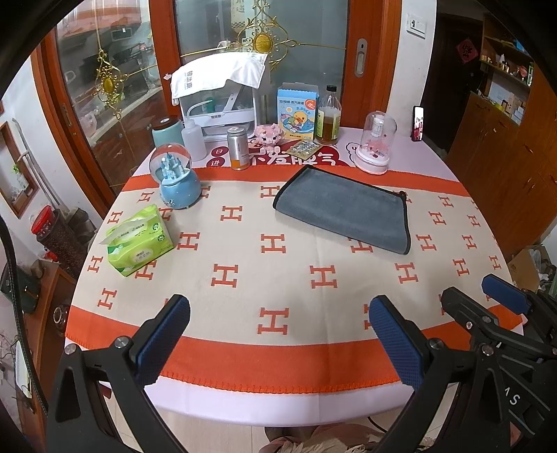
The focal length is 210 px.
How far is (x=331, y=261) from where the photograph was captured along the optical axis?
38.4 cm

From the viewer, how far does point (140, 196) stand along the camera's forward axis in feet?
1.68

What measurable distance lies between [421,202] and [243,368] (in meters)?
0.57

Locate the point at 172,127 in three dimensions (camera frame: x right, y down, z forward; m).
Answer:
(-0.326, -0.336, 0.547)

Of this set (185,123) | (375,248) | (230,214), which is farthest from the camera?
(185,123)

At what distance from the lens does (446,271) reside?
1.166 feet

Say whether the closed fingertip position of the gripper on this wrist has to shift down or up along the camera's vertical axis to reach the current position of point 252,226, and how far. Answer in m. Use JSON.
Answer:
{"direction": "up", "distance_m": 0.054}

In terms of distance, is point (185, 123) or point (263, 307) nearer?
point (263, 307)

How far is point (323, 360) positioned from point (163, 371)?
25.5 cm

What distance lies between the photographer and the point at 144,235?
35.1 centimetres

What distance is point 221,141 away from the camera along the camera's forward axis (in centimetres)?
67.0

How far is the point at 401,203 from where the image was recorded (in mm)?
453

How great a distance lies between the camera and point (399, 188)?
1.688 ft

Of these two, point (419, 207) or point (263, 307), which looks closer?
point (263, 307)

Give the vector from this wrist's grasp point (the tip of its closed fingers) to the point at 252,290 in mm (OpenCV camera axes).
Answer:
(-41, 57, 221)

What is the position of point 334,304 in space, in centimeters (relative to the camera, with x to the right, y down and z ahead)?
(9.5, 11.2, 33.4)

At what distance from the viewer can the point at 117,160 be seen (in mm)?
921

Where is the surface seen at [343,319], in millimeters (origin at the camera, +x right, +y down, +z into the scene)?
(108, 135, 317)

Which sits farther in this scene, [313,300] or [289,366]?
[313,300]

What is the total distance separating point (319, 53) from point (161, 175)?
66.8cm

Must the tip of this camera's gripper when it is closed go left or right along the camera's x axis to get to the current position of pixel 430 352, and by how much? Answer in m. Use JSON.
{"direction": "right", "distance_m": 0.061}

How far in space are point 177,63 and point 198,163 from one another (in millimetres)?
444

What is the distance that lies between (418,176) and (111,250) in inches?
32.95

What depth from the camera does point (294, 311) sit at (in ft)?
1.08

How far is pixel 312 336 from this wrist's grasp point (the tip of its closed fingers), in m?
0.22

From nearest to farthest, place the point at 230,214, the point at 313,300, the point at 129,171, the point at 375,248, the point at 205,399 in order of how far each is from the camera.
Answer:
the point at 205,399
the point at 313,300
the point at 375,248
the point at 230,214
the point at 129,171

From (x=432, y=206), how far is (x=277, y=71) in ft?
2.23
